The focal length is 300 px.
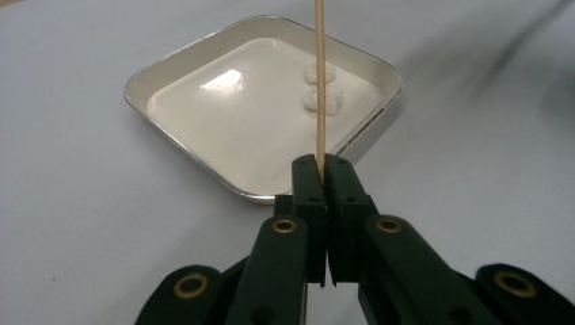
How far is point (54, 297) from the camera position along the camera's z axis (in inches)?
5.17

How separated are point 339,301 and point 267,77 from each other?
0.17m

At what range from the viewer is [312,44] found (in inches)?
9.68

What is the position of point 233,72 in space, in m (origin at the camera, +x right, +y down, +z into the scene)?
(-0.043, -0.072, 0.235)

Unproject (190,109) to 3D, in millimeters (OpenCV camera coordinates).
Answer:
(-69, -38, 208)

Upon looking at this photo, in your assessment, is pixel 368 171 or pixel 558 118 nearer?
pixel 368 171

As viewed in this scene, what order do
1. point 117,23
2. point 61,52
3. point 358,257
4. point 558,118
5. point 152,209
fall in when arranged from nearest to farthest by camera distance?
1. point 358,257
2. point 152,209
3. point 558,118
4. point 61,52
5. point 117,23

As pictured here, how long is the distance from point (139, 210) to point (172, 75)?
0.11 metres

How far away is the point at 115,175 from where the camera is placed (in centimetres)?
17.3

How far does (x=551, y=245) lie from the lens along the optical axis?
14.9 centimetres

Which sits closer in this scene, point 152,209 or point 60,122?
point 152,209

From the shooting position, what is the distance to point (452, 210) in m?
0.16

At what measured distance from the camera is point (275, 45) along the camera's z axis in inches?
10.26

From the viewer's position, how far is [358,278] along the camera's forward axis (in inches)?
2.93

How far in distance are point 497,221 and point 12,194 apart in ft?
0.88

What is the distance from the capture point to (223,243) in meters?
0.15

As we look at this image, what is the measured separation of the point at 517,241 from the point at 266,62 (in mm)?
206

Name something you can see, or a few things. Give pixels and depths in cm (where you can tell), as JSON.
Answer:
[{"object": "white square tray", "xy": [235, 144], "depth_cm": 18.8}, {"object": "thin wooden skewer", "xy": [319, 81]}, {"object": "pale table", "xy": [83, 203], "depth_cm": 16.1}]
